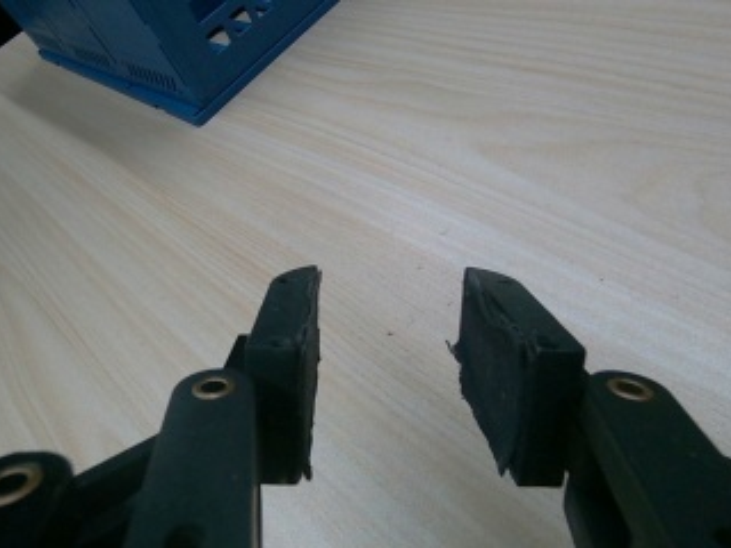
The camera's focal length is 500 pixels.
From where the camera is, is the point at (204, 195) the more distant one compared to the point at (380, 236)?
Answer: yes
Work out how far the point at (284, 158) is from the point at (170, 197).
Answer: 2.4 in
Please report the distance between the lens and the point at (579, 167).
Answer: 7.4 in
Which object lies further away from the lens, the point at (485, 243) or the point at (284, 158)?
Answer: the point at (284, 158)
How far off is the point at (453, 124) from whoever took this picture?
Answer: 8.6 in
I'm checking: the point at (170, 197) further than 4.6 in from the camera?
Answer: yes
